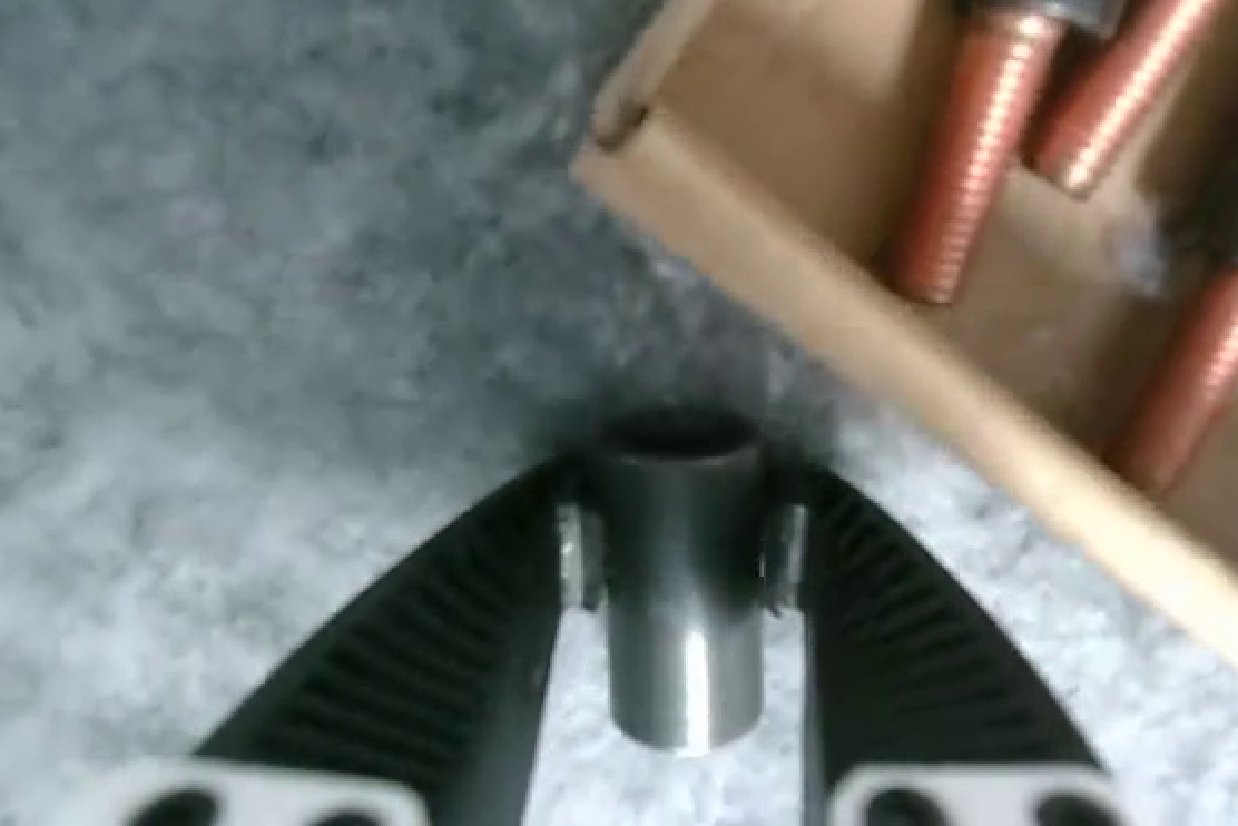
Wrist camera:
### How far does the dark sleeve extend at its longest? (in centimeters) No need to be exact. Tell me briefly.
Looks like 3 centimeters.

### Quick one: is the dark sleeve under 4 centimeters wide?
yes

